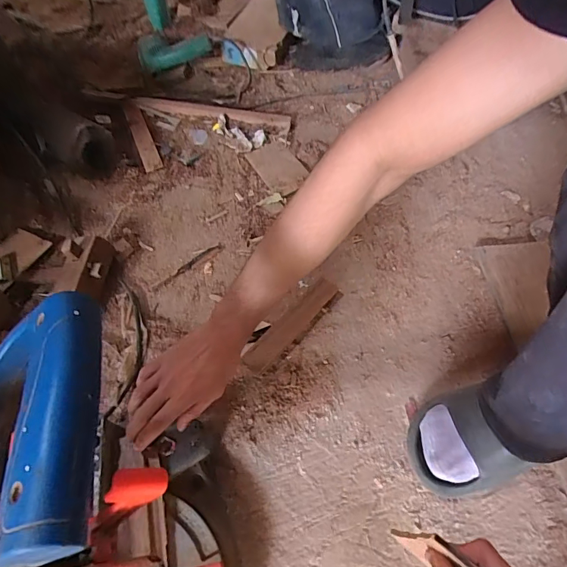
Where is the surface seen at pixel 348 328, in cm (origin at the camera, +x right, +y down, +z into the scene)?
(9.8, 6.8, 61.8)

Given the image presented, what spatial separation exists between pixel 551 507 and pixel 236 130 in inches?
32.73

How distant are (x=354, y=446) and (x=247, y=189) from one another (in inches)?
19.91

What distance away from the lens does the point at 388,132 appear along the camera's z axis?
304 millimetres

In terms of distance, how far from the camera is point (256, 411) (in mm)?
548

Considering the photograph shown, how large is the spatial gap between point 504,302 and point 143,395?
1.757ft

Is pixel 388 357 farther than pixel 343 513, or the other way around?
pixel 388 357

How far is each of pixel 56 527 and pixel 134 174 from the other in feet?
2.471

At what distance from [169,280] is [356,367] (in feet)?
1.094

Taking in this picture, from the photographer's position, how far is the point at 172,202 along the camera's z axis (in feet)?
2.576

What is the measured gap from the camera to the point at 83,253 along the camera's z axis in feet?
2.098

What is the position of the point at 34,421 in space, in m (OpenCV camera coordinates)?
(-0.121, 0.067, 0.197)

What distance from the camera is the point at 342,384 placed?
56.8 cm

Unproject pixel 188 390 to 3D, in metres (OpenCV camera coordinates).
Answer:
(-0.106, 0.119, 0.454)

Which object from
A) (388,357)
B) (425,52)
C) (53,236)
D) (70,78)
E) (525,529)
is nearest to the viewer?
(525,529)

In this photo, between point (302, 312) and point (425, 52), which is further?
point (425, 52)

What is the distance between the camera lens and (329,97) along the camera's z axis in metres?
0.926

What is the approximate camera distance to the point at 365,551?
45.8 centimetres

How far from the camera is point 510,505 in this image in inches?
18.78

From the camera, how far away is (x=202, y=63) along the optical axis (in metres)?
0.996

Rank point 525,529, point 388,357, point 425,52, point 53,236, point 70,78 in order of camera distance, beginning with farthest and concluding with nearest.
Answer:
point 70,78 → point 425,52 → point 53,236 → point 388,357 → point 525,529

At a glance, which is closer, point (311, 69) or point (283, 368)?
point (283, 368)

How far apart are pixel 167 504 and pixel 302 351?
25.8 centimetres
